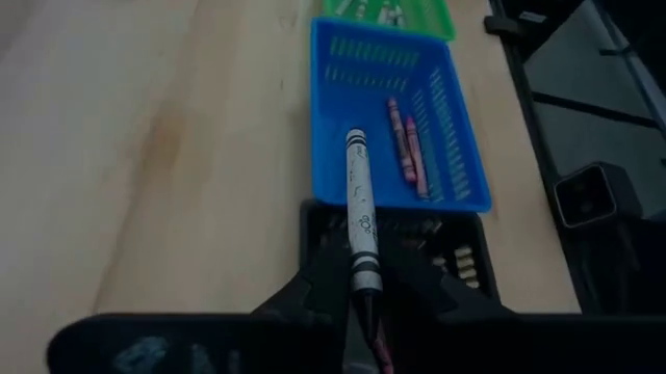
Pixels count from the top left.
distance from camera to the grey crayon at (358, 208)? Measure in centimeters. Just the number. 10.3
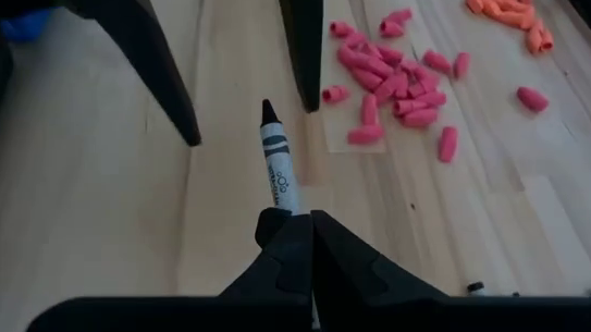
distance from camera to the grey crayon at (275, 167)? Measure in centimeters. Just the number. 11.6
